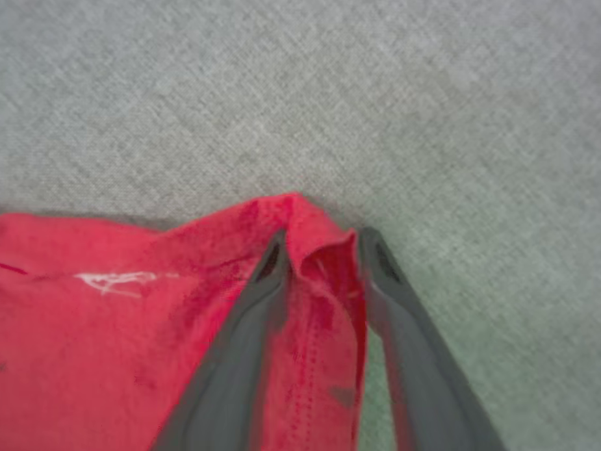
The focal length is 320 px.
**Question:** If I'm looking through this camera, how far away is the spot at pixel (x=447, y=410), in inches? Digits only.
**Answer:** 2.2

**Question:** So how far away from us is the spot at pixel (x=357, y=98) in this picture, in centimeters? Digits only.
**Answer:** 9.0

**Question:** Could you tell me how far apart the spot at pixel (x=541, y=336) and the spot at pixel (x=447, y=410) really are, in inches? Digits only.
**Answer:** 2.7

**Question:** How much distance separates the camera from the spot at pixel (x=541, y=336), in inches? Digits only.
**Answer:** 3.9

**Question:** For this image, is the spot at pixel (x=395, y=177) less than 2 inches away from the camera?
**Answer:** no

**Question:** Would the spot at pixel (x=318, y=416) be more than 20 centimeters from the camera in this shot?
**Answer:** no

